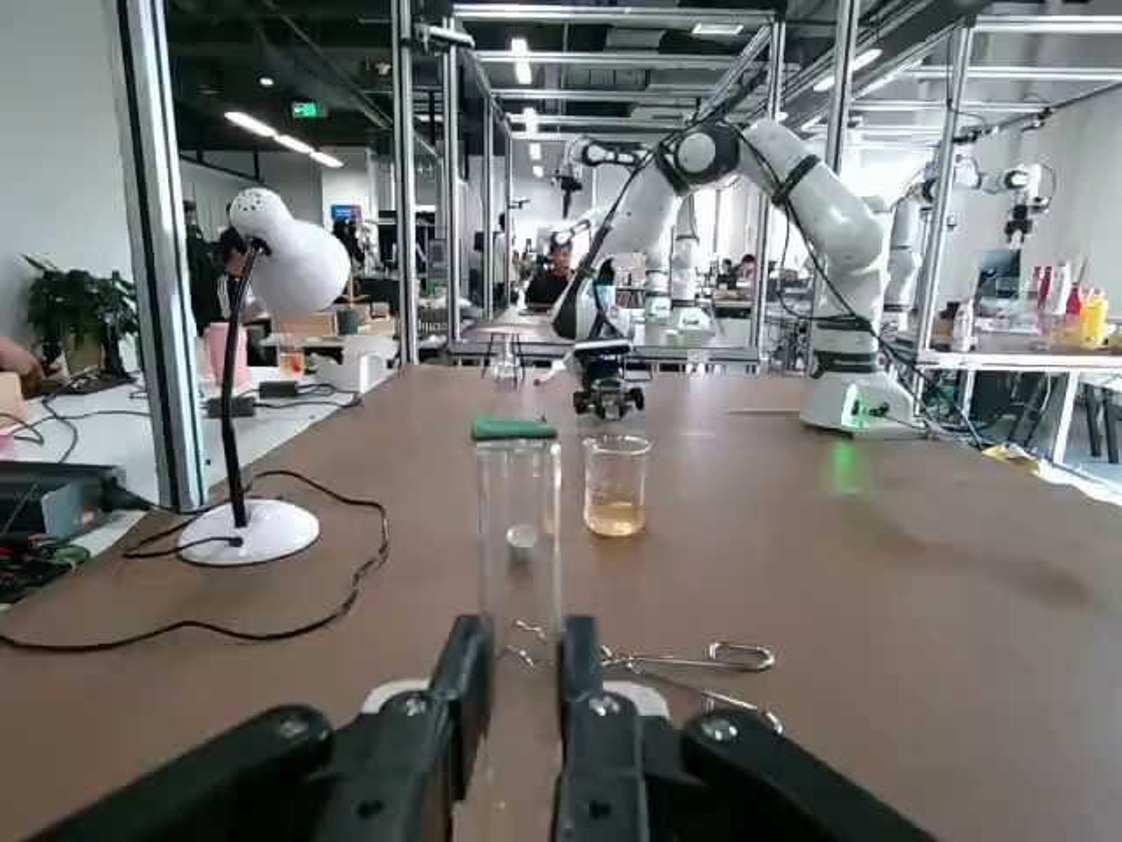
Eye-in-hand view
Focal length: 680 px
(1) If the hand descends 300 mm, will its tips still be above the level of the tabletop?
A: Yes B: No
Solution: B: No
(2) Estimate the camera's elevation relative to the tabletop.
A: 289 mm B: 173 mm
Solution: A: 289 mm
